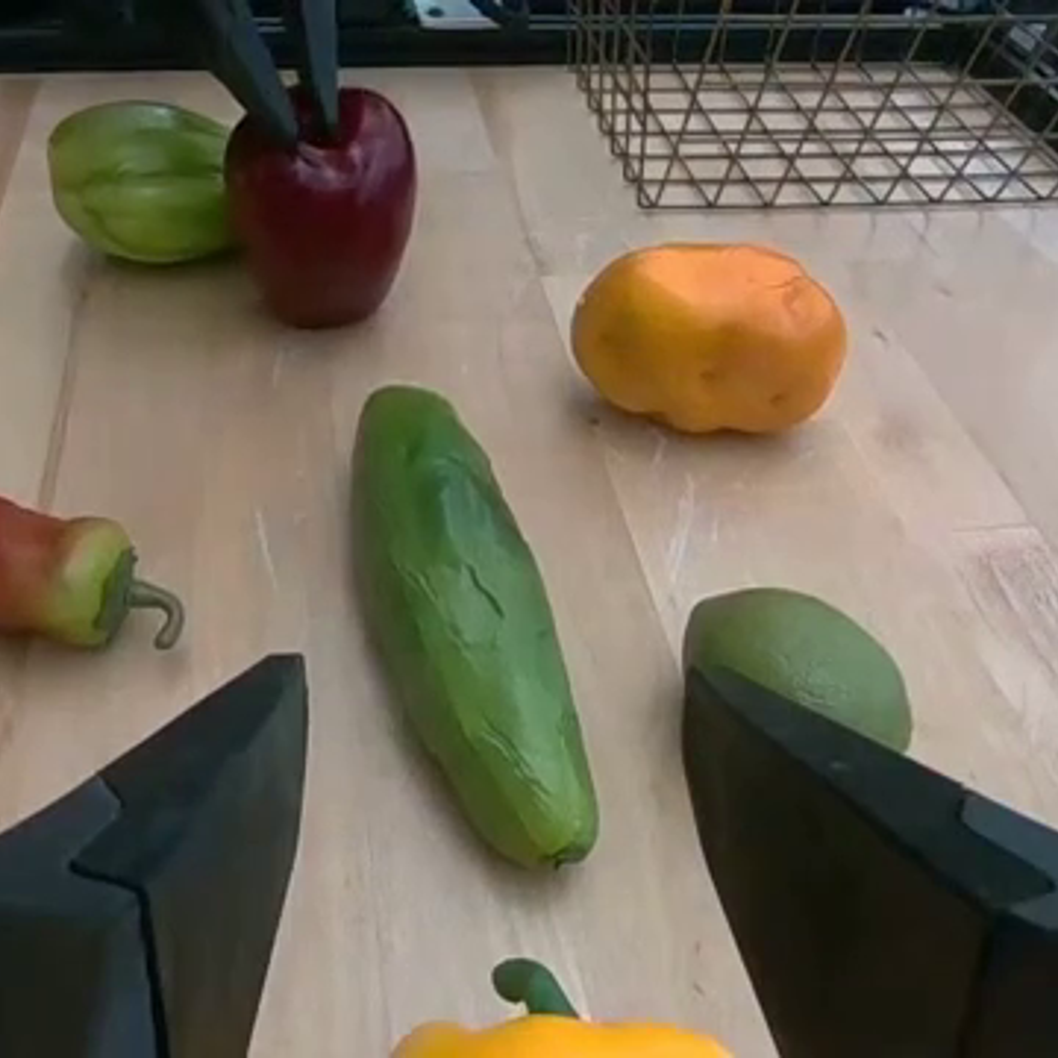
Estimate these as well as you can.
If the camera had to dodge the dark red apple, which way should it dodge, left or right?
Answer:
Right
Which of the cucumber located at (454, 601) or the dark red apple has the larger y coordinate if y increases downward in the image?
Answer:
The cucumber
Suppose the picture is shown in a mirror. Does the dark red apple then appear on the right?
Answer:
Yes
